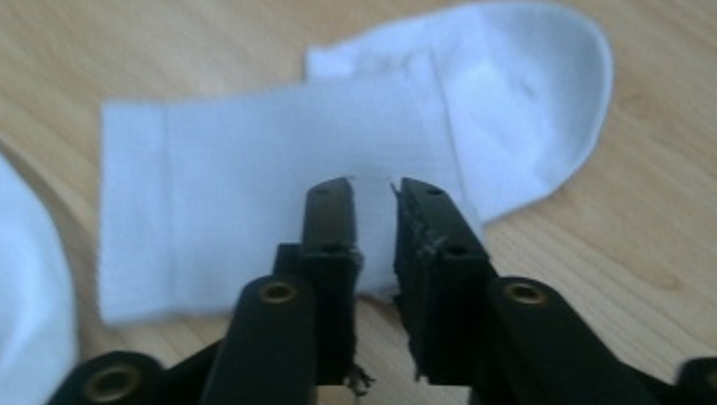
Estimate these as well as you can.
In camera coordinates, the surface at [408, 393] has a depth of 14.4 centimeters.
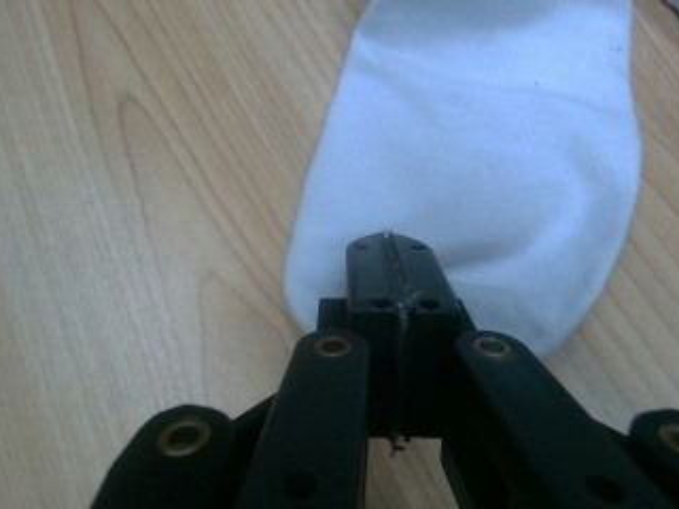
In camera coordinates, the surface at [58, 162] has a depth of 12.5 centimeters.
